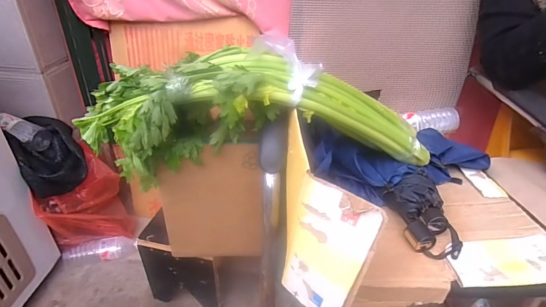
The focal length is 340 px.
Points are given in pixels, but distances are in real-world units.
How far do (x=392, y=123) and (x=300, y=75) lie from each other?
0.230 m

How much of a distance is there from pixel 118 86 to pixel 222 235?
14.80 inches

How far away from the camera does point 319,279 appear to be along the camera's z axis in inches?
17.01

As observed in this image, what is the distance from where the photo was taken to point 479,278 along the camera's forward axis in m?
0.517

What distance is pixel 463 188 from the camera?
706mm

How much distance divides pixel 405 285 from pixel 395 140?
0.835 feet

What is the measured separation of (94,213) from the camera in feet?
3.309

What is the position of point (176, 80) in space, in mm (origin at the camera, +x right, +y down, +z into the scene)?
(-144, -110, 502)

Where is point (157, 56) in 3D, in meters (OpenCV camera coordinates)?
(-0.334, -0.280, 0.972)

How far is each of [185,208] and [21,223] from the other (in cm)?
45.9

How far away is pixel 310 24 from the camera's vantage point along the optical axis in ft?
2.628

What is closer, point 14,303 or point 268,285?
point 268,285

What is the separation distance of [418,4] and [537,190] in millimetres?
499

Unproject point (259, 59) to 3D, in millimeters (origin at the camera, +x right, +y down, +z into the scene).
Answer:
(-21, -148, 529)

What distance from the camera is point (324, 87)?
0.544 meters

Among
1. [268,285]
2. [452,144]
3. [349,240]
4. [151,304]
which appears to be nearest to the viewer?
[349,240]

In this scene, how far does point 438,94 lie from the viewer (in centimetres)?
86.8

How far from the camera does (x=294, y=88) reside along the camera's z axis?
0.511 meters

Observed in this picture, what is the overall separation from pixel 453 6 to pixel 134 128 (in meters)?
0.758

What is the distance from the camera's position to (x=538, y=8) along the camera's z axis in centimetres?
62.2

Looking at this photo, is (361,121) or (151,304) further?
(151,304)

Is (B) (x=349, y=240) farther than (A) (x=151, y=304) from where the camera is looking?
No

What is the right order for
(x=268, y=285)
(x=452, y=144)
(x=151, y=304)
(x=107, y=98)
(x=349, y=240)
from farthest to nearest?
1. (x=151, y=304)
2. (x=452, y=144)
3. (x=268, y=285)
4. (x=107, y=98)
5. (x=349, y=240)
